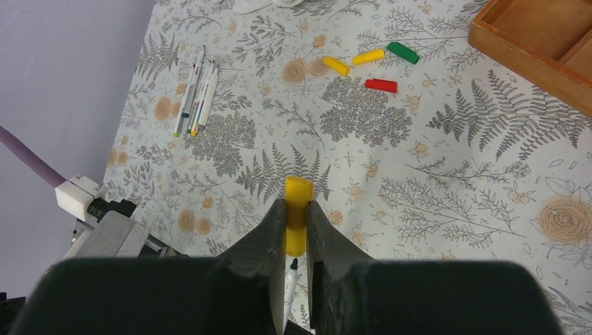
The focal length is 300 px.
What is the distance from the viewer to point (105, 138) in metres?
0.657

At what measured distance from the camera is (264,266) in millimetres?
73

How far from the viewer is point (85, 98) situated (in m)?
0.604

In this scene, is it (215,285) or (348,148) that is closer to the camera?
(215,285)

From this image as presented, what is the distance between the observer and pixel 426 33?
0.371 meters

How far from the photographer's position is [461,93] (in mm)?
348

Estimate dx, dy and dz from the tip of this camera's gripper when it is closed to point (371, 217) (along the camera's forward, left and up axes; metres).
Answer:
(0.229, -0.091, -0.040)

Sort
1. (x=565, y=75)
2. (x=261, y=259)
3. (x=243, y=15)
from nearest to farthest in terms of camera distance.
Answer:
1. (x=261, y=259)
2. (x=565, y=75)
3. (x=243, y=15)

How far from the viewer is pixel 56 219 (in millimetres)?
621

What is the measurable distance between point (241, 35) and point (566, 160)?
46.8cm

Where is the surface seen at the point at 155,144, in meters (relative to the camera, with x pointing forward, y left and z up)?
(0.568, 0.270, 0.051)

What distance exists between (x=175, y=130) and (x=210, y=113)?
3.07 inches

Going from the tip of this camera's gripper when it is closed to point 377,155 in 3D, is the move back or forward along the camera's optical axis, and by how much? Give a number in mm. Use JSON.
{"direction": "forward", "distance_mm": 233}

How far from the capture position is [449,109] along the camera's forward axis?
13.83 inches

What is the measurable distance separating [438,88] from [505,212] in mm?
157

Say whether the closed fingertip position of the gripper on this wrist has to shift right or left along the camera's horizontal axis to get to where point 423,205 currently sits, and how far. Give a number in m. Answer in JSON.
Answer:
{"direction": "right", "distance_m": 0.147}

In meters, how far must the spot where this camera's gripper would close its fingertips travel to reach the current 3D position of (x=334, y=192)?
0.259

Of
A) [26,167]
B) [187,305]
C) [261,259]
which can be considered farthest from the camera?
[26,167]

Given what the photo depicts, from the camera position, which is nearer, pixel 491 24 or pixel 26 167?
pixel 491 24

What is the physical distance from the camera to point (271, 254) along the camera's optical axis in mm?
83

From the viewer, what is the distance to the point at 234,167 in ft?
1.576

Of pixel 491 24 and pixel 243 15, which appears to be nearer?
pixel 491 24

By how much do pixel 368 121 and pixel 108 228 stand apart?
321 mm

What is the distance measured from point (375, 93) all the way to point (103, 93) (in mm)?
566

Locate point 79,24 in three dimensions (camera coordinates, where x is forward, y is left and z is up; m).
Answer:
(0.562, 0.411, 0.277)

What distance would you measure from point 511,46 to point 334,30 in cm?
22.3

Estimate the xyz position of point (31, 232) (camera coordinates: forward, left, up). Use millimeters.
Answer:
(592, 528, -122)
